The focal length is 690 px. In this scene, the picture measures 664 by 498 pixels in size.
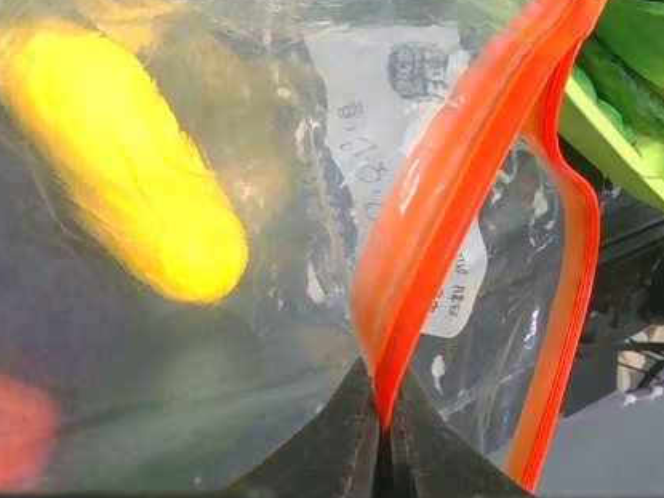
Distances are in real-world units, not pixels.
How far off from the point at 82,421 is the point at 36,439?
1.8cm

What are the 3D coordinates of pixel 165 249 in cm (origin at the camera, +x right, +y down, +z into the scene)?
(-5.7, 0.0, 24.8)

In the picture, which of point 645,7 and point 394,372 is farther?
point 645,7

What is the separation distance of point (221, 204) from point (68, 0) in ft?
0.38

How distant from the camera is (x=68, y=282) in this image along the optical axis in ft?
0.93

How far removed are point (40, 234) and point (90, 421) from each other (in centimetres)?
7.8

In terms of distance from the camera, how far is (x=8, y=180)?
0.28m

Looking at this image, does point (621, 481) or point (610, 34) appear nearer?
point (610, 34)

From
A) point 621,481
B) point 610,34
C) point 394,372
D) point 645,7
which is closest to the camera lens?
point 394,372

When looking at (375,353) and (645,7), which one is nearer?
(375,353)

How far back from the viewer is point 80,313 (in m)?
0.28

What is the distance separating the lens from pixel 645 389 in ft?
1.90

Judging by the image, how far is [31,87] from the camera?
229mm

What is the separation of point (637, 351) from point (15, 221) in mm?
477

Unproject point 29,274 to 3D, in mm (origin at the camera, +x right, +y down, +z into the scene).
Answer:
(-119, 11, 286)

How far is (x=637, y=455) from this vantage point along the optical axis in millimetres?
599

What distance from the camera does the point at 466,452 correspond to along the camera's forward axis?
9.0cm

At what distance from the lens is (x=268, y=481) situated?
0.08 metres

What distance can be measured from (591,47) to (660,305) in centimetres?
21.2

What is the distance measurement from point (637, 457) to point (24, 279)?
54.0 centimetres

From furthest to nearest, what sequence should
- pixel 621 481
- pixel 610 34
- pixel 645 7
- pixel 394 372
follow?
pixel 621 481, pixel 610 34, pixel 645 7, pixel 394 372

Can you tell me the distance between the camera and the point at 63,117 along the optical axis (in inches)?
9.01

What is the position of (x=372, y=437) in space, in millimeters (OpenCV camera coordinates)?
(6, 29, 103)
